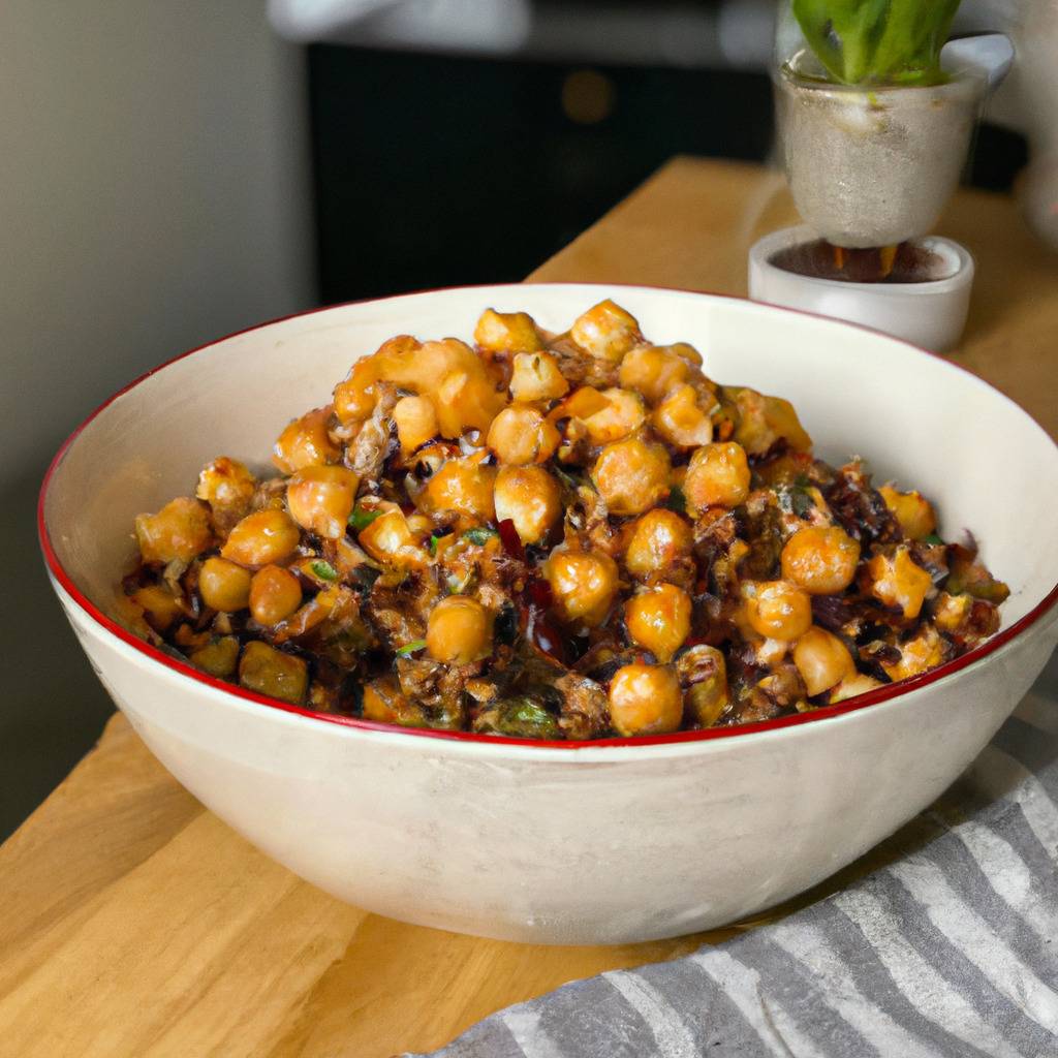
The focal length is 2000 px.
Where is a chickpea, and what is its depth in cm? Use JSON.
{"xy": [705, 684], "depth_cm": 32.3}
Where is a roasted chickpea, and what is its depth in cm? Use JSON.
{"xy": [821, 559], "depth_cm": 33.9}
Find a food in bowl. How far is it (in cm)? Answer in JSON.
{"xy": [556, 548], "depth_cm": 34.1}
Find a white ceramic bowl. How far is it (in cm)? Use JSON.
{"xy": [872, 299], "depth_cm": 48.5}
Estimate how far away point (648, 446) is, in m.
0.345
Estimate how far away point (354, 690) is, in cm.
33.3
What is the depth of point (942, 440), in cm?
39.2
